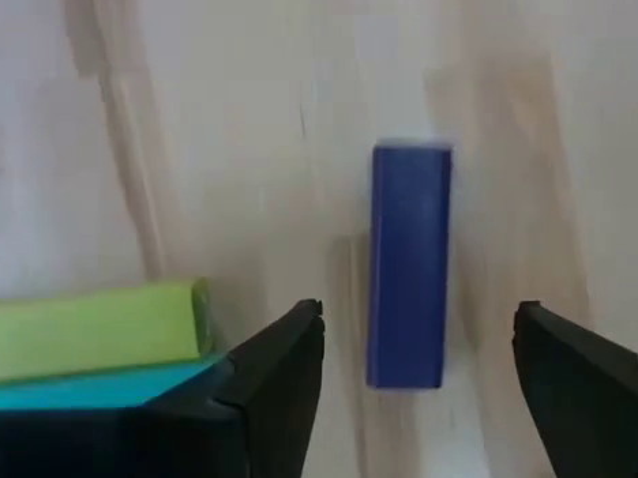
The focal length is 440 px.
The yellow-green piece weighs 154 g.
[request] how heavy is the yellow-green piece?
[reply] It weighs 154 g.
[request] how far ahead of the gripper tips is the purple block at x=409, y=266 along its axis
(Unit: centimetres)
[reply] About 2.6 centimetres along the axis.
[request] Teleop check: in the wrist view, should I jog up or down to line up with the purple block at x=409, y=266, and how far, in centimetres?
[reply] Jog 0.4 centimetres up.
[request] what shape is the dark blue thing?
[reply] It's a long, narrow rectangle.
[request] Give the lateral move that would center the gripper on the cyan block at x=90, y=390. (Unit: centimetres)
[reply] It's 9.7 centimetres to the left.
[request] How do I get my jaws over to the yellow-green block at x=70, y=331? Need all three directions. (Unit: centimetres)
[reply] It's 10.3 centimetres to the left, 1.4 centimetres down and 1.7 centimetres forward.
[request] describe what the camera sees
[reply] A dark blue block lies on a light wood-grain surface between two black gripper fingers, with a yellow-green block and a cyan block at the left.
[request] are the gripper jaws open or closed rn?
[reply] The gripper jaws are open.
